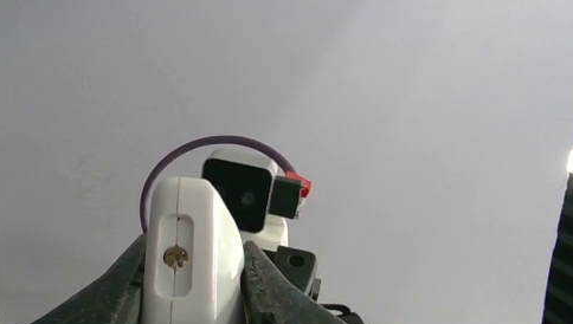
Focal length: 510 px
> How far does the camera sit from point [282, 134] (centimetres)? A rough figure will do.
Roughly 77 cm.
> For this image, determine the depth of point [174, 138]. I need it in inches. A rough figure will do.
About 29 in.
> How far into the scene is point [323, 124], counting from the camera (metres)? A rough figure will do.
The camera is 0.78 m from point [323, 124].
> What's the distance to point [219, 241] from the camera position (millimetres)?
That's 106 mm.
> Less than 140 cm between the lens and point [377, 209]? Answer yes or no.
yes
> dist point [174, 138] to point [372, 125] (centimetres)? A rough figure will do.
That's roughly 30 cm.
